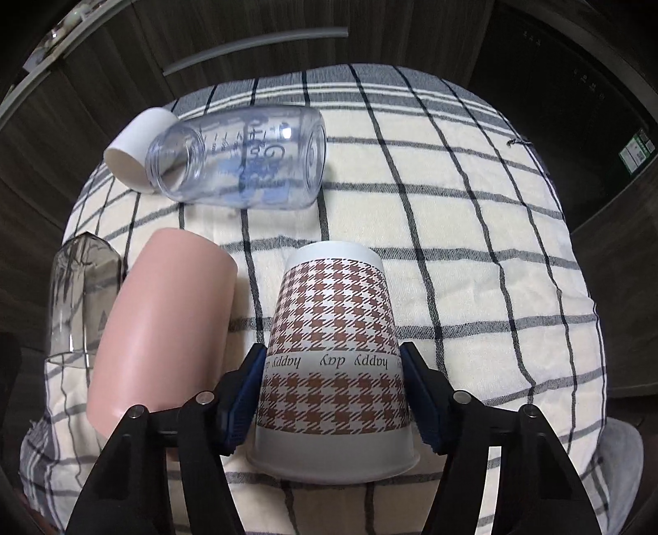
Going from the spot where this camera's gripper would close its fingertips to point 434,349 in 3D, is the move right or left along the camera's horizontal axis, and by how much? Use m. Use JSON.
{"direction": "right", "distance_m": 0.060}

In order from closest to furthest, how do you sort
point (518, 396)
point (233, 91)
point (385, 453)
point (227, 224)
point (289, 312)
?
point (385, 453), point (289, 312), point (518, 396), point (227, 224), point (233, 91)

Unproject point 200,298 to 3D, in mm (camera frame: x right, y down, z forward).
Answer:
(-61, 7, 105)

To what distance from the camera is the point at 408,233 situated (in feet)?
0.535

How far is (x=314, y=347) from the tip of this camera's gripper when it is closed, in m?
0.047

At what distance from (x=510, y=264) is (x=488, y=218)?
40 millimetres

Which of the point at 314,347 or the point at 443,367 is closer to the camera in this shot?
the point at 314,347

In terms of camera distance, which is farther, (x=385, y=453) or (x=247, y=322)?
(x=247, y=322)

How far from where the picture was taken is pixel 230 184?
0.137 metres

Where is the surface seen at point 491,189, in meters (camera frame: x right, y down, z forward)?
(0.136, -0.080, 0.175)

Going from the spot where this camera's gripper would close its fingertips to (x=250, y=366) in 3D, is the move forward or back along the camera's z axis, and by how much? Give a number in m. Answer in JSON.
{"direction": "back", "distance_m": 0.037}

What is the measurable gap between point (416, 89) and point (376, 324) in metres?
0.287

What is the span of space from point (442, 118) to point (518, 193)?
0.109 metres

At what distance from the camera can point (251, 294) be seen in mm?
152

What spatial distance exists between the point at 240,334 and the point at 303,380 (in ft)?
0.263

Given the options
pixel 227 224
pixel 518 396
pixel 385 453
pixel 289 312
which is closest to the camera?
pixel 385 453

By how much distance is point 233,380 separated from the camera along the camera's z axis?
0.277ft

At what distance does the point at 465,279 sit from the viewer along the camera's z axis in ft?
0.496

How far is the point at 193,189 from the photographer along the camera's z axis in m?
0.142

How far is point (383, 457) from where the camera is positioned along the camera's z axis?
0.066 m

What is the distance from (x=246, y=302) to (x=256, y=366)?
2.51 inches

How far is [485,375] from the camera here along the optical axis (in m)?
0.130

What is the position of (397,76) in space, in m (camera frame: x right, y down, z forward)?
(0.082, -0.261, 0.234)

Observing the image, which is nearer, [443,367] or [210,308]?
[210,308]

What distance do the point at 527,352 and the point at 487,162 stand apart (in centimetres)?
16.9

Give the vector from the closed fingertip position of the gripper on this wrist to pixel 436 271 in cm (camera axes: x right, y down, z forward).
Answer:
(6.6, -4.3, 2.5)

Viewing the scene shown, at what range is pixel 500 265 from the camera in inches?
6.03
